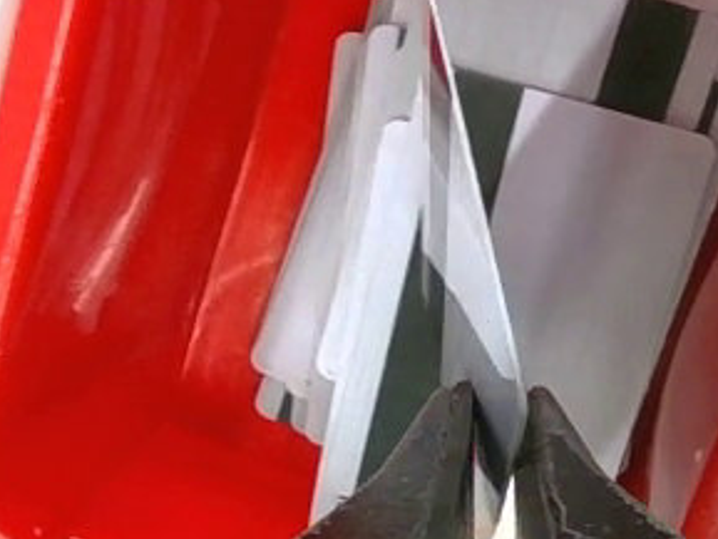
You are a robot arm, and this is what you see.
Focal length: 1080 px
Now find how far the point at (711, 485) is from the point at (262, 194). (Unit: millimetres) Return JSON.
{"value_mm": 118}
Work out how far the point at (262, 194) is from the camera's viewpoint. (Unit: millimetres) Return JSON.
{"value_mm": 227}
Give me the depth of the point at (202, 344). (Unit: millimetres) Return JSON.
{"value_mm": 238}
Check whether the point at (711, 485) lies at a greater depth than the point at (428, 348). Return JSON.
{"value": false}
